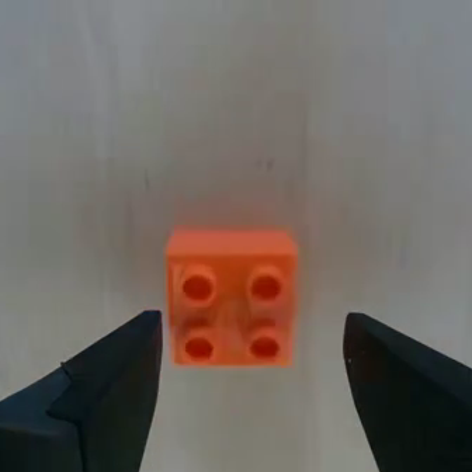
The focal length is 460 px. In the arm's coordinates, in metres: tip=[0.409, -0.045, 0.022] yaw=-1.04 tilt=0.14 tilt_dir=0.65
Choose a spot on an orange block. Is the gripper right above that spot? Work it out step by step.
Orange block: at (231, 267)
Spot straight below the gripper: (254, 336)
Offset right in the image ≈ -0.005 m
Offset up in the image ≈ 0.017 m
Image right, in the arm's axes = (cos(yaw), sin(yaw)) = (cos(-1.04), sin(-1.04)) = (0.506, -0.862)
Image up, in the arm's axes = (-sin(yaw), cos(yaw)) = (0.862, 0.506)
Move = offset right * image right + offset up * image up = -0.005 * (0.506, -0.862) + 0.017 * (0.862, 0.506) = (0.012, 0.013) m
New position = tip + move = (0.409, -0.045) + (0.012, 0.013) = (0.421, -0.032) m
Distance to move = sqrt(0.012^2 + 0.013^2) = 0.018 m
Lined up (within 0.02 m)? 0.018 < 0.02, so yes
